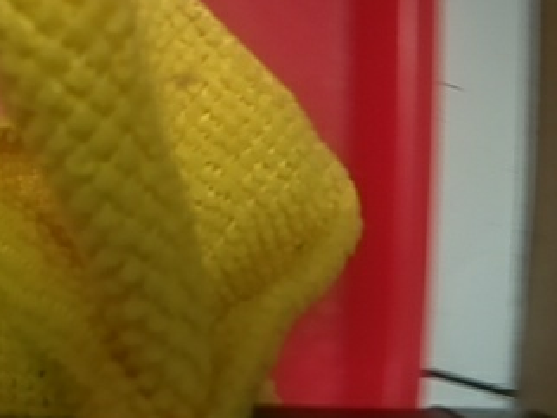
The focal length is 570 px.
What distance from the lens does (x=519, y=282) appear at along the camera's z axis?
8.16 inches

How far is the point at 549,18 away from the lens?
0.650ft

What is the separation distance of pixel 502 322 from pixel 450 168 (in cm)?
5.7

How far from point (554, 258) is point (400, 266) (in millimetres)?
58

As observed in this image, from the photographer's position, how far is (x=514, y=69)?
7.82 inches

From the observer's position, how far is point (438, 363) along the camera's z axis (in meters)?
0.198

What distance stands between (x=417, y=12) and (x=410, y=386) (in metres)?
0.108

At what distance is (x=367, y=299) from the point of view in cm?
17.9

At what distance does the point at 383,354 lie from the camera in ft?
0.588

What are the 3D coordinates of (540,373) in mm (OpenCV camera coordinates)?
(87, 55, 203)

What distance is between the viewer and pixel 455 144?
19.3 cm

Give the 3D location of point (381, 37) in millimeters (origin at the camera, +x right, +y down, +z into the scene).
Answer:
(29, -48, 171)

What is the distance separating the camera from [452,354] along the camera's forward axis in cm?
20.0

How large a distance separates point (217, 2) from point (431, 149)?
0.073m

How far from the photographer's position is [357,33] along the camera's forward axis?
0.174 meters

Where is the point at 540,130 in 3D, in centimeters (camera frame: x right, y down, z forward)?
(8.4, -2.5, 20.3)

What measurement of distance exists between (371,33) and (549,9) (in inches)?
2.55
